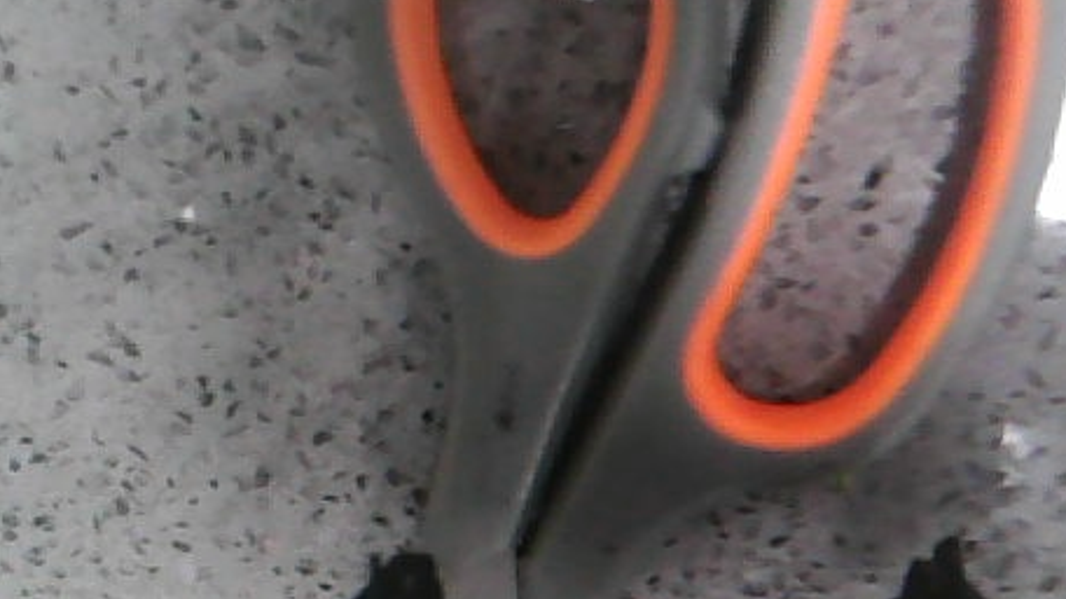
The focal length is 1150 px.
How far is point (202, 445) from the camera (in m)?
0.152
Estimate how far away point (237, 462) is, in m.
0.152
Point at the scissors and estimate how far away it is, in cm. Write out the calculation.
Location: (599, 412)
Edge pixels: (448, 277), (1035, 207)
Span in the image = sqrt((1035 - 448)**2 + (277 - 207)**2) = 591 px
Physical span ~ 6.6 cm
Distance = focal length * physical span / span in the image = 1150 * 6.6 / 591 = 12.8 cm
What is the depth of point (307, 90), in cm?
13.8
